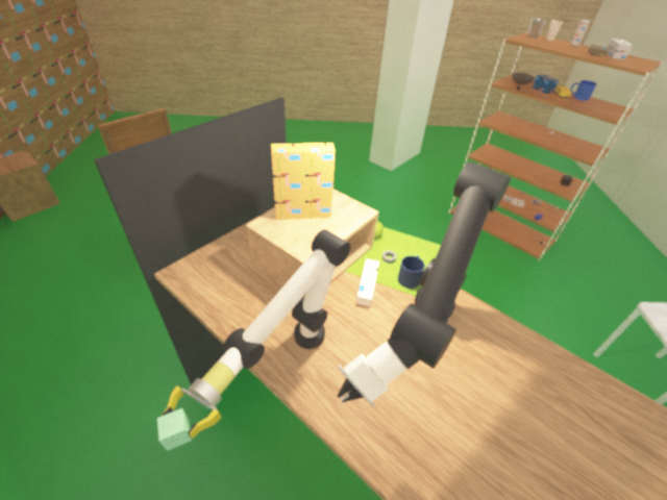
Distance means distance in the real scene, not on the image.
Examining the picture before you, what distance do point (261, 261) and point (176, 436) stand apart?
64.3cm

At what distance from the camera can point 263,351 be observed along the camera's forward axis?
0.969 m

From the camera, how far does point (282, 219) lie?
1.286 m

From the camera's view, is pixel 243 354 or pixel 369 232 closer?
pixel 243 354

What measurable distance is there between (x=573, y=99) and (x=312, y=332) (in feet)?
7.606

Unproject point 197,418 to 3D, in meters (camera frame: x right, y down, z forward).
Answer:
(-0.669, 0.828, 1.835)

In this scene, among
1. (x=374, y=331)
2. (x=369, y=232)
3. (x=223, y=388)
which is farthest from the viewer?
(x=369, y=232)

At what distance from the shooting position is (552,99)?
231.2 centimetres

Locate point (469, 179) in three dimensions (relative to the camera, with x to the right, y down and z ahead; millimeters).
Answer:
(349, -181, 957)

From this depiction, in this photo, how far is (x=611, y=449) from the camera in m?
0.944

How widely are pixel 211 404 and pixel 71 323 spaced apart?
6.116ft

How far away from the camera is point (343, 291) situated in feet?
4.241

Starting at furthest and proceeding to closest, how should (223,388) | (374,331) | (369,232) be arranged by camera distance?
(369,232)
(374,331)
(223,388)

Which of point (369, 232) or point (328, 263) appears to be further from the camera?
point (369, 232)

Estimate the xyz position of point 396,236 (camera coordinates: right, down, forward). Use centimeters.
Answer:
(25.7, -5.3, 151.7)

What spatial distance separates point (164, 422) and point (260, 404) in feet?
3.867

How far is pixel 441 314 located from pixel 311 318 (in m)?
0.374

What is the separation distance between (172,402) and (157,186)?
0.719 meters

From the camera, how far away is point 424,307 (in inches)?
32.18

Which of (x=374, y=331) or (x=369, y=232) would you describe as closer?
(x=374, y=331)

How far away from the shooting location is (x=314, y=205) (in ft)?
4.145

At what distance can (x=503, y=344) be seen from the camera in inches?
45.76

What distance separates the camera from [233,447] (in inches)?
68.68
